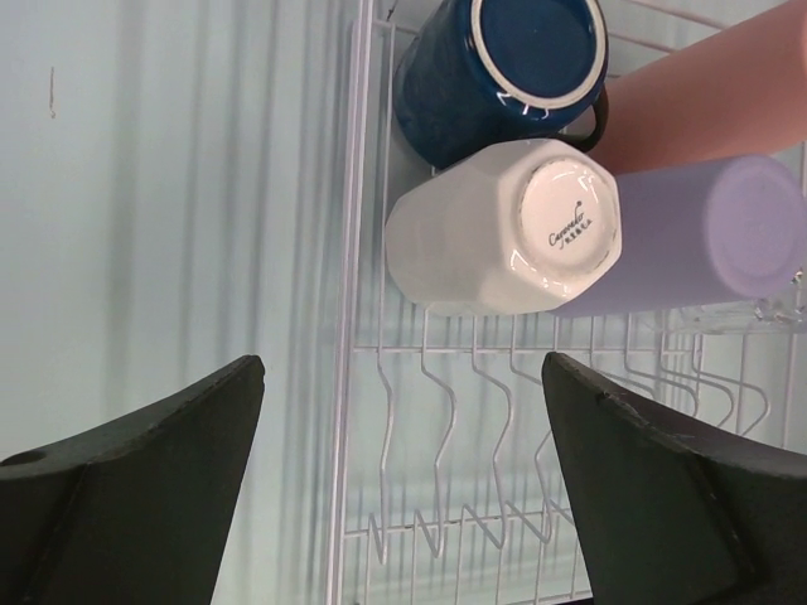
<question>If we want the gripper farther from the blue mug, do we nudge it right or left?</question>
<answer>Left</answer>
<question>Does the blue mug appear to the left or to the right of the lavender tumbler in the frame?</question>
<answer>Left</answer>
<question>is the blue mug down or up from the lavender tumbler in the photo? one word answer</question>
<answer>Up</answer>
